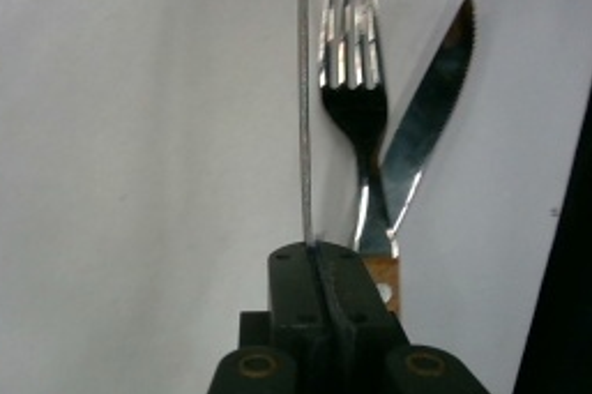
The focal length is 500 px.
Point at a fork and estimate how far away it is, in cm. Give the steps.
Position in the image: (348, 58)
Opposite edges: (329, 115), (384, 111)
Size in the image = sqrt((384 - 329)^2 + (115 - 111)^2) = 55 px
Actual size ≈ 1.9 cm
Depth = focal length * actual size / size in the image = 500 * 1.9 / 55 = 17.3 cm
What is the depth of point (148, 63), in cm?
17.3
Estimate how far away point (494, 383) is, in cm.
16.4
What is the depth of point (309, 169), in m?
0.171
